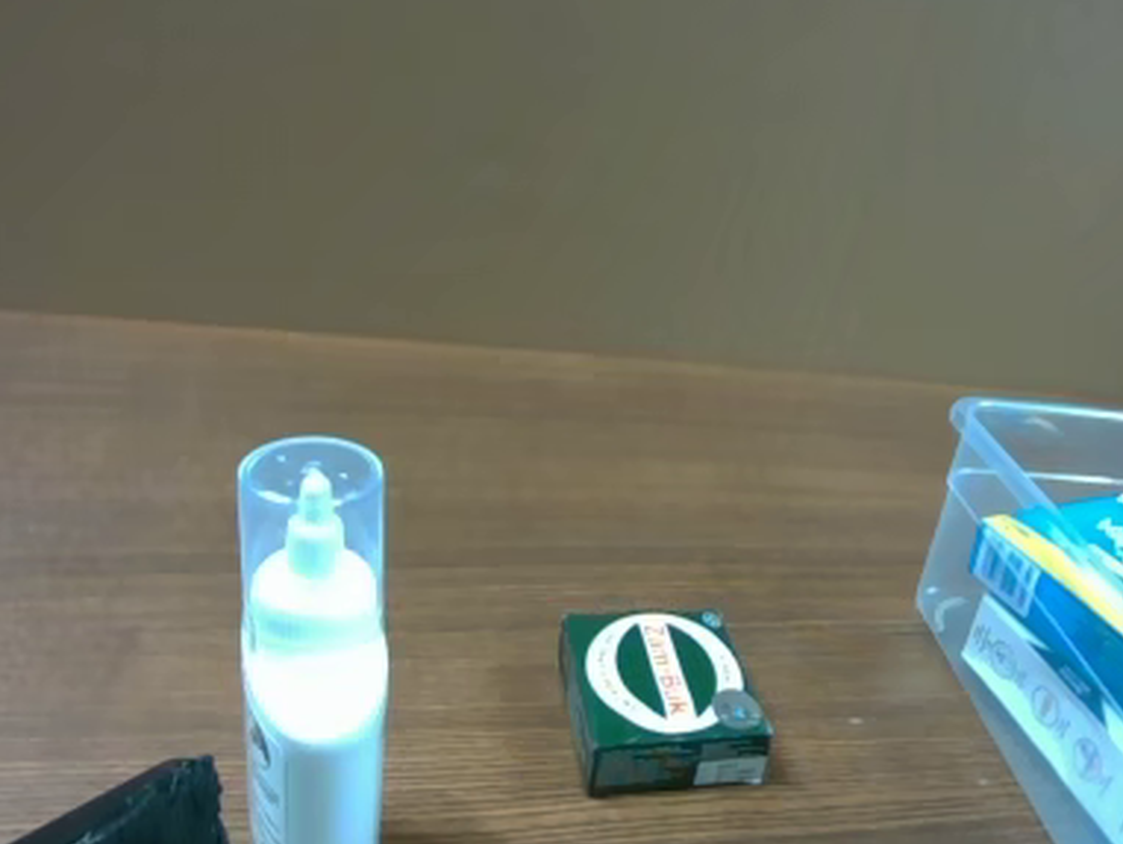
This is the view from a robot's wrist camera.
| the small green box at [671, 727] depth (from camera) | 31.4 centimeters |
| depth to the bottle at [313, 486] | 20.0 centimeters |
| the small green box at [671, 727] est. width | 6.3 centimeters |
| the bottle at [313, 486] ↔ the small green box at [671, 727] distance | 15.7 centimeters |
